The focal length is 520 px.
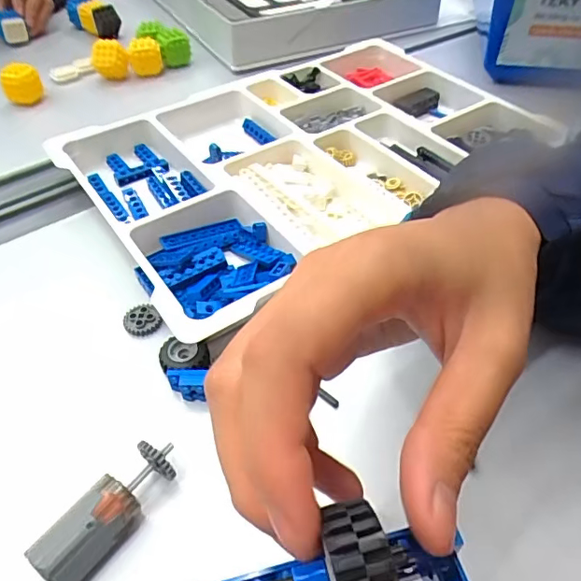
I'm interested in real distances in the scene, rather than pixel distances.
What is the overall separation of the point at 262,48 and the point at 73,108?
8.87 inches

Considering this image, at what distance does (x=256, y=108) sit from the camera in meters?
0.496

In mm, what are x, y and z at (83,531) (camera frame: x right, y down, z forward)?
(-93, 108, 233)

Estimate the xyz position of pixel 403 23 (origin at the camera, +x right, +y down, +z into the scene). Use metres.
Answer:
(0.149, -0.349, 0.682)

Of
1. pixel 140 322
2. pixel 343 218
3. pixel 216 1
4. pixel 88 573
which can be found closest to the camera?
pixel 88 573

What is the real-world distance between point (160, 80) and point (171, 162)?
180 millimetres

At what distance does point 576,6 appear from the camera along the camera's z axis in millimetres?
494

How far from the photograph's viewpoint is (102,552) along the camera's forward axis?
0.239 metres

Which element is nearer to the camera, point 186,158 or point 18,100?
point 186,158

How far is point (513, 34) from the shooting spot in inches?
20.13

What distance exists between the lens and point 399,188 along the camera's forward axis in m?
0.418

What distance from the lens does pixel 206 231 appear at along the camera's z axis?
0.386 meters

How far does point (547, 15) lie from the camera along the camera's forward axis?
0.508 meters

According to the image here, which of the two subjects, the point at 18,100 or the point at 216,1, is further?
the point at 216,1

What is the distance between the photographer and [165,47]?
59.8 centimetres

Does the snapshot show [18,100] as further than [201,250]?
Yes

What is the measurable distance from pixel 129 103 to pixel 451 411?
1.838ft

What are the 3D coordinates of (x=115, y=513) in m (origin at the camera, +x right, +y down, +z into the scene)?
(-0.082, 0.104, 0.243)

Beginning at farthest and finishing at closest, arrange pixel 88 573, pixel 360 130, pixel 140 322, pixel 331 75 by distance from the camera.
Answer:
1. pixel 331 75
2. pixel 360 130
3. pixel 140 322
4. pixel 88 573

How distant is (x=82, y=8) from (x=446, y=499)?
76.2 centimetres

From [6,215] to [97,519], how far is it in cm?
28.1

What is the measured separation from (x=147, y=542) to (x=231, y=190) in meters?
0.245

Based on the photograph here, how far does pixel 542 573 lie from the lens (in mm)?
239
